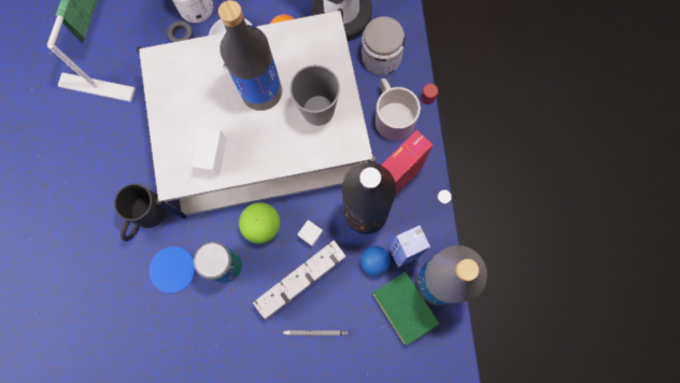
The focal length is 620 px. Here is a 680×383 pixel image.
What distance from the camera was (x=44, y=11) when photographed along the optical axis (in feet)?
4.373

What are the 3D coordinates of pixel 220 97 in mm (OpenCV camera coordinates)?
(-218, -171, 1109)

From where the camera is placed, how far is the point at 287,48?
3.694ft

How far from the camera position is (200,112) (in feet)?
3.623

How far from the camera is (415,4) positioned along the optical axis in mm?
1319

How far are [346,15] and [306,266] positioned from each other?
0.512m

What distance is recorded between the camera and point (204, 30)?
131.6 cm

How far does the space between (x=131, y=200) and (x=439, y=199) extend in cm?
61.1

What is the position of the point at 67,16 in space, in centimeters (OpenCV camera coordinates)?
(-49.7, -31.8, 110.5)

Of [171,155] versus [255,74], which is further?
[171,155]

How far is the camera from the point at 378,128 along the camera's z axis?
1248 mm

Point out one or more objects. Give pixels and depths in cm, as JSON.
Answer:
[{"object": "block", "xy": [310, 233], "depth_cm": 118.8}, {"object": "bottle", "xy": [368, 197], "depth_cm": 95.8}, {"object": "pen", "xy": [316, 332], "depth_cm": 117.5}]

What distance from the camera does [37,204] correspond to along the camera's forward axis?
1245 mm

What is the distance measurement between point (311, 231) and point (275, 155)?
18.5cm

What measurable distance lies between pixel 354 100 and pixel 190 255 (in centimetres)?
44.6

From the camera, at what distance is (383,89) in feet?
4.094
